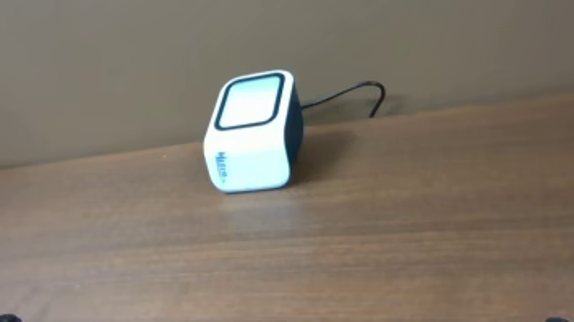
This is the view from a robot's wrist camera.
**Question:** The surface at <224, 38> and the surface at <17, 93>: which is further from the camera?
[A] the surface at <224, 38>
[B] the surface at <17, 93>
**Answer:** [B] the surface at <17, 93>

**Question:** The surface at <417, 78> and the surface at <321, 280>: which is further from the camera?
[A] the surface at <321, 280>
[B] the surface at <417, 78>
**Answer:** [B] the surface at <417, 78>

**Question:** The surface at <404, 274> and the surface at <474, 159>: which is further from the camera?
[A] the surface at <474, 159>
[B] the surface at <404, 274>
**Answer:** [A] the surface at <474, 159>

**Question:** how far apart the surface at <342, 102> and the surface at <474, 159>
[A] 0.095 meters
[B] 0.198 meters
**Answer:** [B] 0.198 meters

